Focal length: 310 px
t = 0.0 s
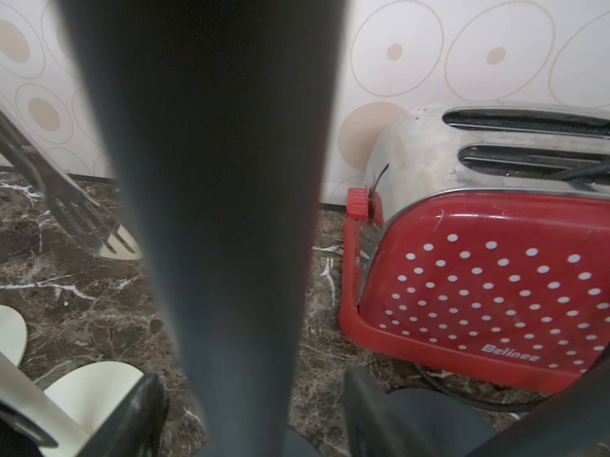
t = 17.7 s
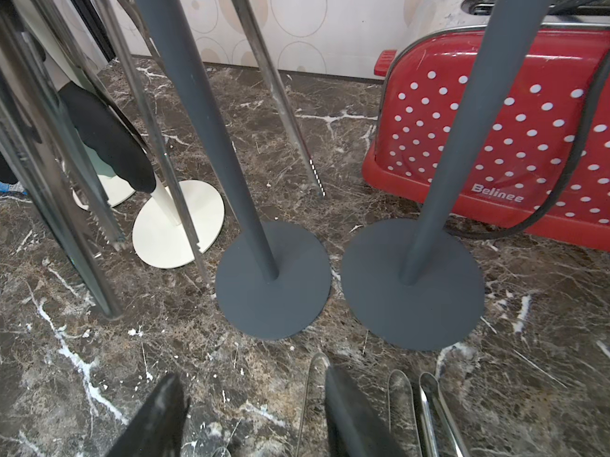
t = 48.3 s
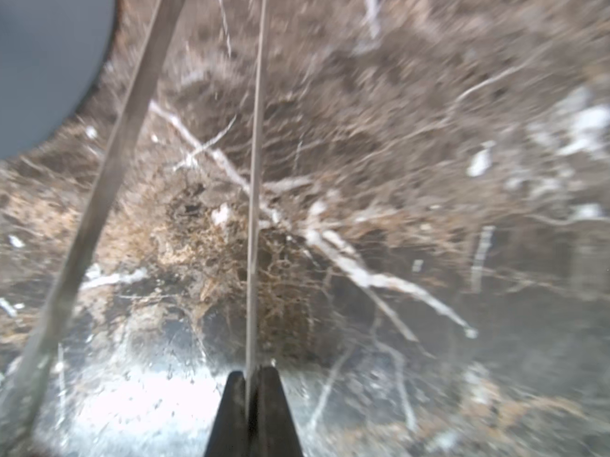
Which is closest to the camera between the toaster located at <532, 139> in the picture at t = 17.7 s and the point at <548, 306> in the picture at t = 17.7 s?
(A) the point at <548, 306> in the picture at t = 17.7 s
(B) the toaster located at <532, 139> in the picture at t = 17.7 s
(B) the toaster located at <532, 139> in the picture at t = 17.7 s
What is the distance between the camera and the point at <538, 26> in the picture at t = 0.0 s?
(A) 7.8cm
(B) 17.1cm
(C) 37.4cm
(C) 37.4cm
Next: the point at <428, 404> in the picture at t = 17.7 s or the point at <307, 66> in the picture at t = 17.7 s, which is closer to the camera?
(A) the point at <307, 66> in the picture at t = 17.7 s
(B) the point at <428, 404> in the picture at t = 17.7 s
(B) the point at <428, 404> in the picture at t = 17.7 s
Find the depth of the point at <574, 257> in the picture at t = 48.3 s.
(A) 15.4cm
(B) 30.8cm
(A) 15.4cm
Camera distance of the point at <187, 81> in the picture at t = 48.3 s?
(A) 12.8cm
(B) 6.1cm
(A) 12.8cm
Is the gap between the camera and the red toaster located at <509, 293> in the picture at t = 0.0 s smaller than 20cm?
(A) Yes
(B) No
(B) No
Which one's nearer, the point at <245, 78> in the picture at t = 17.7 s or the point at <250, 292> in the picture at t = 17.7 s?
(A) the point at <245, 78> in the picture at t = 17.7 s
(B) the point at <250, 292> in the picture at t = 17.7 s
(B) the point at <250, 292> in the picture at t = 17.7 s
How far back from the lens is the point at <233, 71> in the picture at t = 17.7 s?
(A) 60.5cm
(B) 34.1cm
(A) 60.5cm
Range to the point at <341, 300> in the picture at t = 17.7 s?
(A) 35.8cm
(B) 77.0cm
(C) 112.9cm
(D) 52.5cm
(A) 35.8cm
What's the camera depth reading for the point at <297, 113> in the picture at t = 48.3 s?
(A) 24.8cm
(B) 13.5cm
(B) 13.5cm
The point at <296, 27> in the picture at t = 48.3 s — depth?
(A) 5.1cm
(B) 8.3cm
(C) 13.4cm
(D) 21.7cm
(C) 13.4cm
